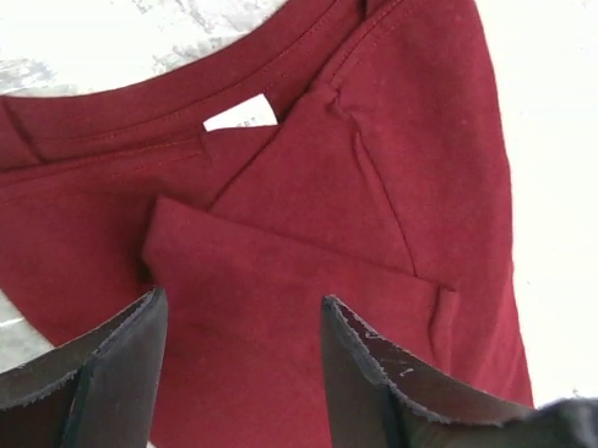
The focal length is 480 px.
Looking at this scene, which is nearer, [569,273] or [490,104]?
[490,104]

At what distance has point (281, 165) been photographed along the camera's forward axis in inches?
9.12

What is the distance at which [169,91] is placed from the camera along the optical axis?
0.200m

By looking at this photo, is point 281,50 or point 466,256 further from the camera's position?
point 466,256

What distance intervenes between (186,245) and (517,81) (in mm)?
217

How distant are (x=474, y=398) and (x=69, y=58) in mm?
182

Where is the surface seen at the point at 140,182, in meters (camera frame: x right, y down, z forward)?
(-0.068, -0.018, 0.202)

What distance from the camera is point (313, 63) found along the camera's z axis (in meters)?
0.228

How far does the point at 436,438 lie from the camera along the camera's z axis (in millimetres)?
50

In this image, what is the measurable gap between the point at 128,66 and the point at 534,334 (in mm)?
337

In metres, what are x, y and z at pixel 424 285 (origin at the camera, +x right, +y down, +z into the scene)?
(0.074, 0.037, 0.290)

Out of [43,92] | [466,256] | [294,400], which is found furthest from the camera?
[466,256]

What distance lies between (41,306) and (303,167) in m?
0.135

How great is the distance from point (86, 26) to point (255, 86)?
7.3 cm

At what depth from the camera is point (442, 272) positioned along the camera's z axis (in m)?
0.299

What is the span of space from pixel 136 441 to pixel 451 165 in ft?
0.753

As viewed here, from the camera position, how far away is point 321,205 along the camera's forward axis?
248 mm

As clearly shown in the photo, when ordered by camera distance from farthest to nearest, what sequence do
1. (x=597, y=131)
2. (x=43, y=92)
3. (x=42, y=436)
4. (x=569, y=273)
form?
(x=569, y=273) → (x=597, y=131) → (x=43, y=92) → (x=42, y=436)

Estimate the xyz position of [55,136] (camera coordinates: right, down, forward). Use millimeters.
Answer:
(-95, -34, 182)

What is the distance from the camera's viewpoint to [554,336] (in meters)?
0.381

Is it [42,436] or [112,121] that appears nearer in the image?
[42,436]

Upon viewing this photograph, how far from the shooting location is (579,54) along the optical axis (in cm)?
31.3

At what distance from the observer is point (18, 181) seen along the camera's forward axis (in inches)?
6.90
